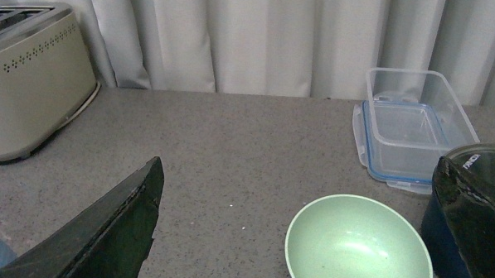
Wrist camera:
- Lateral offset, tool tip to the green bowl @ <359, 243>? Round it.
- Right: 9 cm
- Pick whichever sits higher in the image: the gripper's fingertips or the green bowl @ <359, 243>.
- The gripper's fingertips
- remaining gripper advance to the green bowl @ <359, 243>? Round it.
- 15 cm
